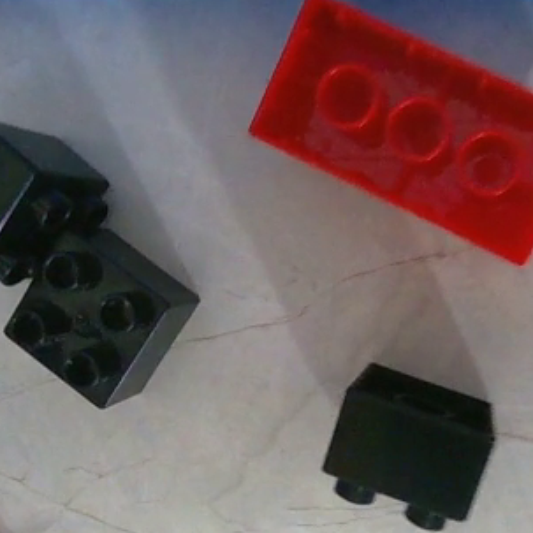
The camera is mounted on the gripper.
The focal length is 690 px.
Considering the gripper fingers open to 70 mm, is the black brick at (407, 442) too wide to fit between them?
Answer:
No.
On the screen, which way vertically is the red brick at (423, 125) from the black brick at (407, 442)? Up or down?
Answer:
Up.
